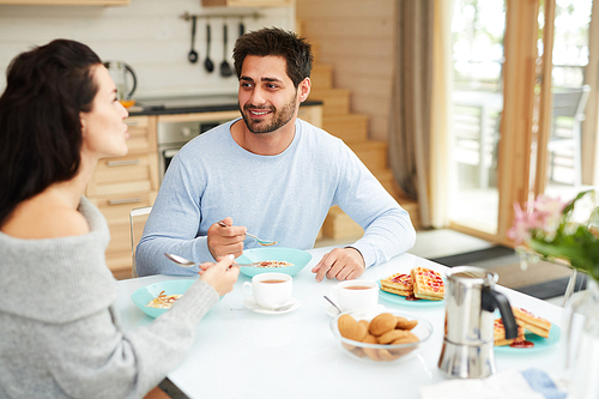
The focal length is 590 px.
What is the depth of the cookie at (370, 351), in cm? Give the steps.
Edges: (368, 333), (371, 358)
Physical size ≈ 4.6 cm
Apparent size = √((371 - 368)² + (358 - 333)²) = 25 px
Distance = focal length × physical size / apparent size = 590 × 4.6 / 25 = 108.6 cm
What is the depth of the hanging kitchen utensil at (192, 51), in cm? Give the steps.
Edges: (192, 16), (192, 63)
Physical size ≈ 33.5 cm
Apparent size = 63 - 16 = 47 px
Distance = focal length × physical size / apparent size = 590 × 33.5 / 47 = 420.5 cm
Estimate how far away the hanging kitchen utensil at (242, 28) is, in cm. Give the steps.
Edges: (241, 21), (241, 35)
Physical size ≈ 10.7 cm
Apparent size = 35 - 21 = 14 px
Distance = focal length × physical size / apparent size = 590 × 10.7 / 14 = 450.9 cm
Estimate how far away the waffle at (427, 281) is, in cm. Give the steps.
Edges: (427, 268), (427, 299)
Physical size ≈ 7.3 cm
Apparent size = 299 - 268 = 31 px
Distance = focal length × physical size / apparent size = 590 × 7.3 / 31 = 138.9 cm
